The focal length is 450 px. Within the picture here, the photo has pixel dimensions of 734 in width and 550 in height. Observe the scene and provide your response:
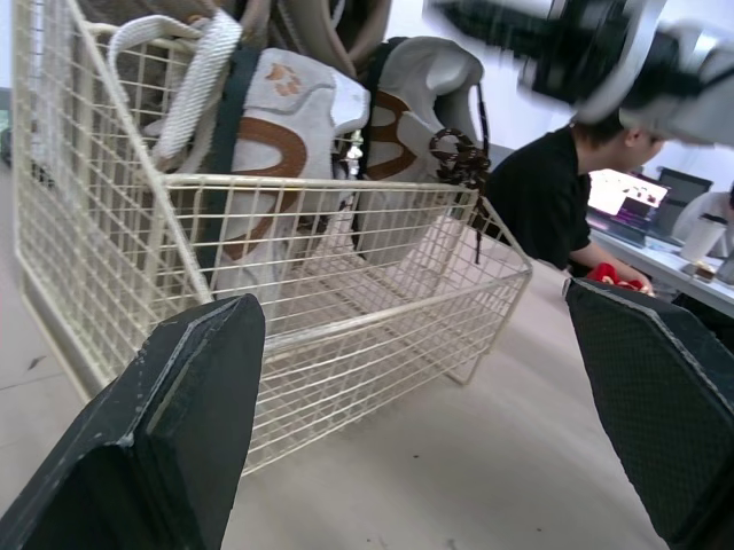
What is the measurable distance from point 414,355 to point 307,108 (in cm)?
22.6

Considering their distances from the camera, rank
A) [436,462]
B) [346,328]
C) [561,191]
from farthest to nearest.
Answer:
[561,191], [436,462], [346,328]

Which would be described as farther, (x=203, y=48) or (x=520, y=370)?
(x=520, y=370)

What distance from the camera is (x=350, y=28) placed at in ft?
0.92

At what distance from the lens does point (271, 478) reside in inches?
8.80

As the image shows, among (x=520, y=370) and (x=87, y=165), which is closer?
(x=87, y=165)

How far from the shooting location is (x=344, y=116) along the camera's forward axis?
213 millimetres

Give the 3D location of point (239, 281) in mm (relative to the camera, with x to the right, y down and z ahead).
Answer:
(-65, 6, 222)

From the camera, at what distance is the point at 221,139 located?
193 mm

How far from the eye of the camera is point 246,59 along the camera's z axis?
192 millimetres

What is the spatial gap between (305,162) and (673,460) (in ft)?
0.57

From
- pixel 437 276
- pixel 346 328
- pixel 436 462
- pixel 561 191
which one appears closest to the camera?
pixel 346 328

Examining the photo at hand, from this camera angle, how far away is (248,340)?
0.09 m

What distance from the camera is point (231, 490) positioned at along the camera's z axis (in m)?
0.07

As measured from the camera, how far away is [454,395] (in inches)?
13.24

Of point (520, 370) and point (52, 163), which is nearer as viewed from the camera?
point (52, 163)

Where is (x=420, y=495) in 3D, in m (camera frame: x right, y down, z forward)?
(0.026, 0.121, 0.243)

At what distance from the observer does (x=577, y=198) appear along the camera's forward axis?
41.25 inches

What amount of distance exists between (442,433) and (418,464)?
0.122ft

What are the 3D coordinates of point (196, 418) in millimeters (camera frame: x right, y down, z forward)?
(-24, 21, 63)

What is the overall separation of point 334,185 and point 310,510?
154 millimetres

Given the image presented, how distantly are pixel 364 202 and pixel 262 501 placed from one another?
16.7 centimetres

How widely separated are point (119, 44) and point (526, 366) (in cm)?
37.3
